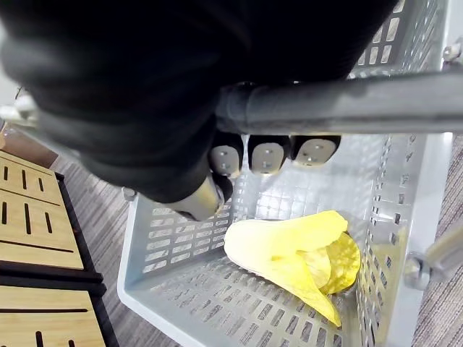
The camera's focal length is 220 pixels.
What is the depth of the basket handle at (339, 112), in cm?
5.5
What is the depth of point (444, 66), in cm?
12.2
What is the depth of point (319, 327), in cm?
23.2
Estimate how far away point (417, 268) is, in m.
0.098
